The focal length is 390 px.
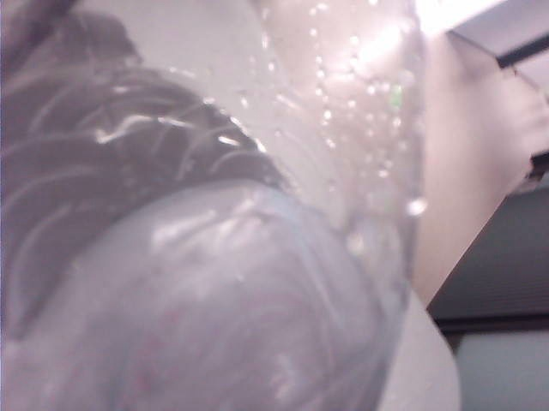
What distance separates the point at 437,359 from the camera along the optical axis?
0.413 m

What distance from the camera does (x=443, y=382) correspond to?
1.346ft
